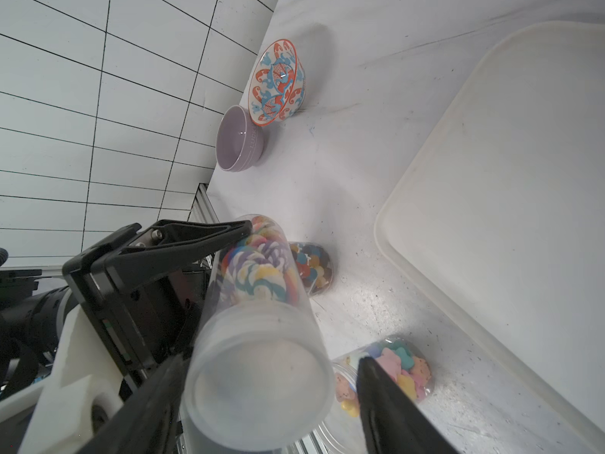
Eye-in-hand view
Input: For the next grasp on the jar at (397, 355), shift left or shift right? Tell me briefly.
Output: With respect to the fingers, the jar at (397, 355) is located on the right.
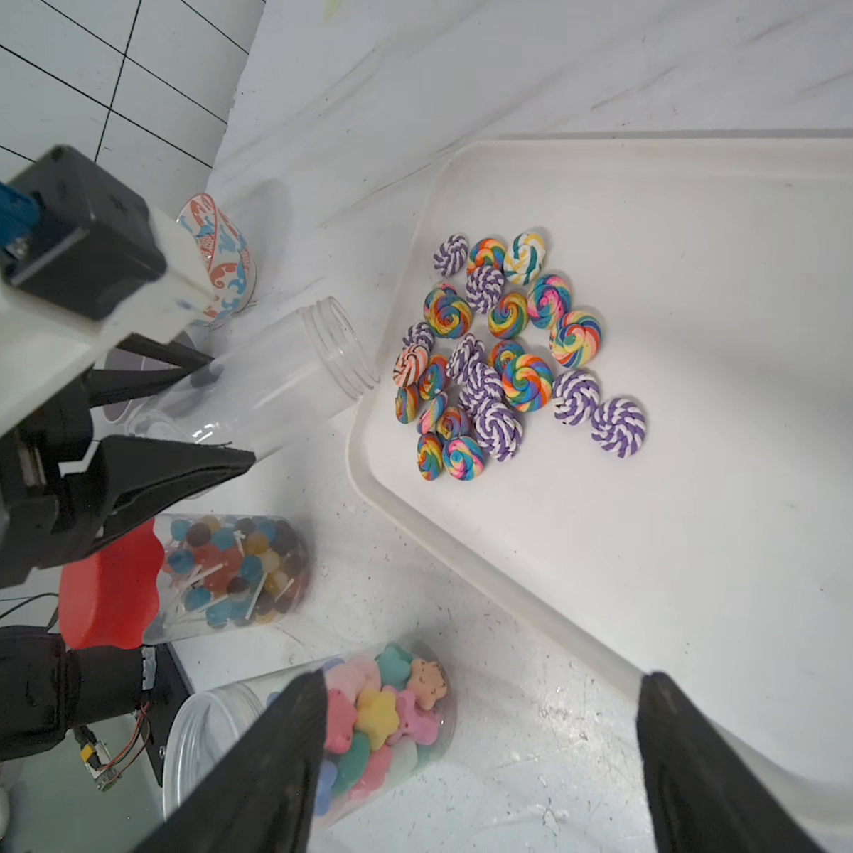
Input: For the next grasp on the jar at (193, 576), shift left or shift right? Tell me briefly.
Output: With respect to the fingers, the jar at (193, 576) is located on the left.
